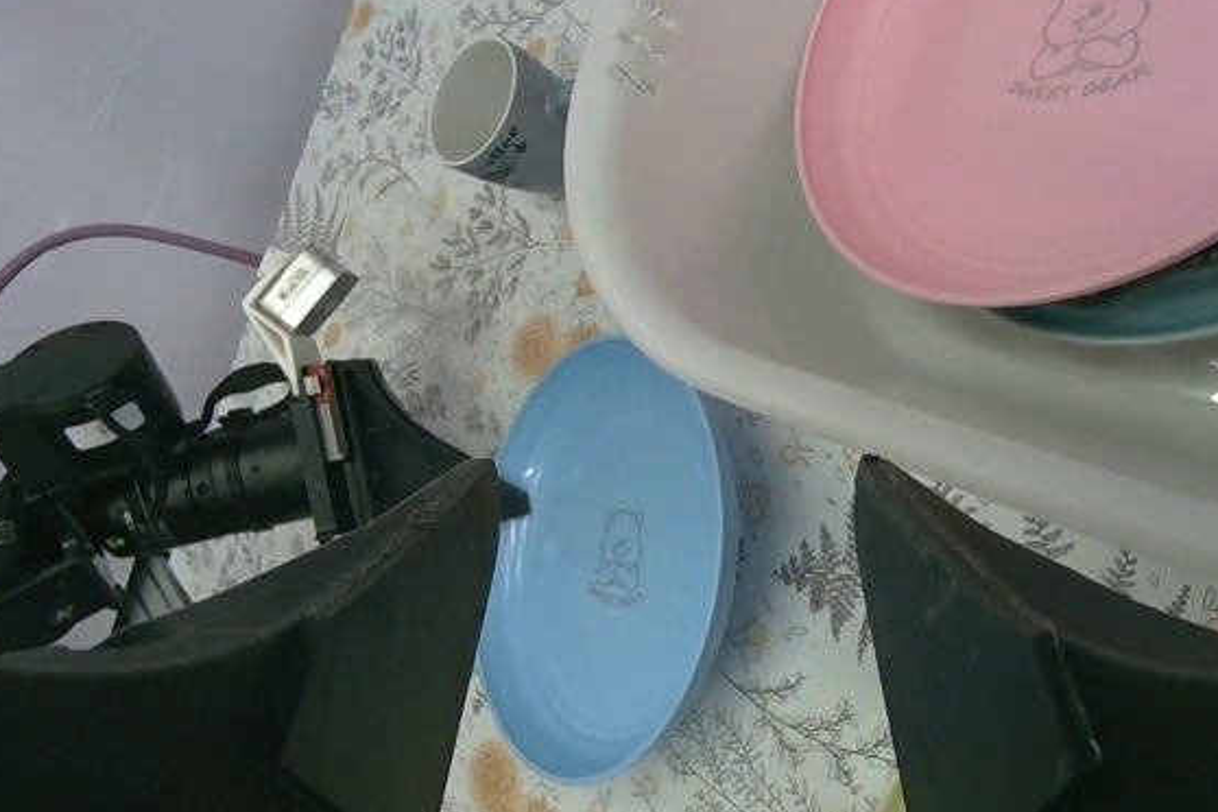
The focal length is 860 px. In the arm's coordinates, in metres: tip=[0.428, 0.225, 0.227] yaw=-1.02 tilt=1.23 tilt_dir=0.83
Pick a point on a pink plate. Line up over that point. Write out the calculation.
Pink plate: at (1092, 46)
Spot straight below the gripper: (1043, 538)
Gap right in the image ≈ 0.052 m
Gap up in the image ≈ 0.135 m
Image right, in the arm's axes = (cos(yaw), sin(yaw)) = (cos(-1.02), sin(-1.02)) = (0.523, -0.852)
Image up, in the arm's axes = (-sin(yaw), cos(yaw)) = (0.852, 0.523)
Move = gap right · image right + gap up · image up = 0.052 · (0.523, -0.852) + 0.135 · (0.852, 0.523) = (0.142, 0.026) m
New position = tip + move = (0.428, 0.225) + (0.142, 0.026) = (0.570, 0.251) m
Length of the move = √(0.142² + 0.026²) = 0.144 m
Lined up before the move (within 0.02 m)? 0.144 ≥ 0.02, so no
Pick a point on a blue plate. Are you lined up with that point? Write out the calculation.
Blue plate: at (618, 575)
Spot straight below the gripper: (1043, 538)
Gap right in the image ≈ -0.195 m
Gap up in the image ≈ -0.009 m
Image right, in the arm's axes = (cos(yaw), sin(yaw)) = (cos(-1.02), sin(-1.02)) = (0.523, -0.852)
Image up, in the arm's axes = (-sin(yaw), cos(yaw)) = (0.852, 0.523)
Move = gap right · image right + gap up · image up = -0.195 · (0.523, -0.852) + (-0.009) · (0.852, 0.523) = (-0.110, 0.161) m
New position = tip + move = (0.428, 0.225) + (-0.110, 0.161) = (0.318, 0.386) m
Length of the move = √((-0.110)² + 0.161²) = 0.195 m
Lined up (within 0.02 m)? 0.195 ≥ 0.02, so no
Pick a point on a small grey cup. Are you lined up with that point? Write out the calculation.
Small grey cup: at (496, 118)
Spot straight below the gripper: (1043, 538)
Gap right in the image ≈ -0.217 m
Gap up in the image ≈ 0.211 m
Image right, in the arm's axes = (cos(yaw), sin(yaw)) = (cos(-1.02), sin(-1.02)) = (0.523, -0.852)
Image up, in the arm's axes = (-sin(yaw), cos(yaw)) = (0.852, 0.523)
Move = gap right · image right + gap up · image up = -0.217 · (0.523, -0.852) + 0.211 · (0.852, 0.523) = (0.066, 0.295) m
New position = tip + move = (0.428, 0.225) + (0.066, 0.295) = (0.494, 0.520) m
Length of the move = √(0.066² + 0.295²) = 0.302 m
Lined up (within 0.02 m)? 0.302 ≥ 0.02, so no
